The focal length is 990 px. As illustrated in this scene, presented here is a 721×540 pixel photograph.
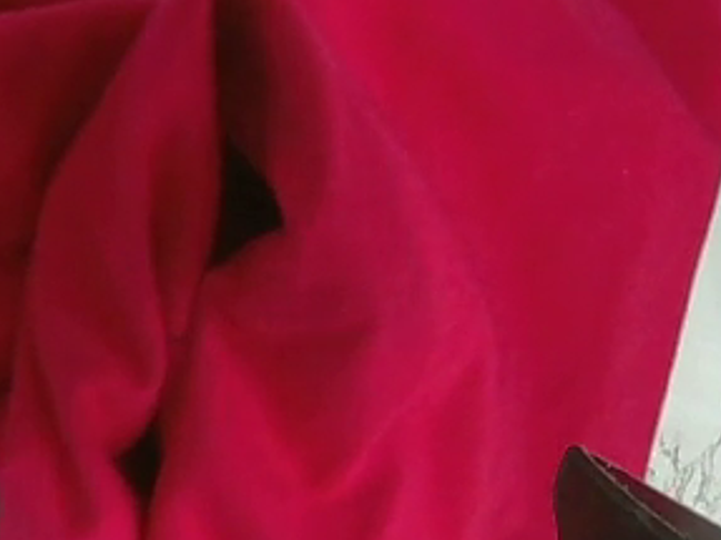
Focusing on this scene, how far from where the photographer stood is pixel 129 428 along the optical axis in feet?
0.555

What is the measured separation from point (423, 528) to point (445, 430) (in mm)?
24

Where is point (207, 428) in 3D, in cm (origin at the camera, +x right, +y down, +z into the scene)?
(-2.7, 2.8, 17.0)

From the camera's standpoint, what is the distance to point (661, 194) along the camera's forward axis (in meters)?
0.245

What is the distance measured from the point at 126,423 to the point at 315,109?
6.4 cm

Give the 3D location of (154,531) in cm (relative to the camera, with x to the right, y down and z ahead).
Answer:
(-3.9, 4.9, 18.0)

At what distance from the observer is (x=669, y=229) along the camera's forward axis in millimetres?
253

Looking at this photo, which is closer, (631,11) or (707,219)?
(631,11)

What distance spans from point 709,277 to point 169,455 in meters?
0.251

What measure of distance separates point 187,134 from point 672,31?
0.140 m

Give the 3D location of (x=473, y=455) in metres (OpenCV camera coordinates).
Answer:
(0.025, 0.041, 0.218)

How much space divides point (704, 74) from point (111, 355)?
0.163 metres

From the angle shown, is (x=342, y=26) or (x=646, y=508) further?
(x=342, y=26)

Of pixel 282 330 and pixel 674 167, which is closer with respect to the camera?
pixel 282 330

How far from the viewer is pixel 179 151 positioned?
148 millimetres

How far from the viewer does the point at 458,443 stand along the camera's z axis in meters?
0.214

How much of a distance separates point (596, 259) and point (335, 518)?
0.094 meters

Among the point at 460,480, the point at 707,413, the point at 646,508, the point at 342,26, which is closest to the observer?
the point at 646,508

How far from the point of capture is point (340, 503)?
0.627ft

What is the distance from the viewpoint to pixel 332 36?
0.579 feet

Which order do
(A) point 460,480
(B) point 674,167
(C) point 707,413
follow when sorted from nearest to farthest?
(A) point 460,480 < (B) point 674,167 < (C) point 707,413

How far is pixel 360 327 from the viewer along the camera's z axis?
169 mm

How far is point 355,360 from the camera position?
0.563 ft
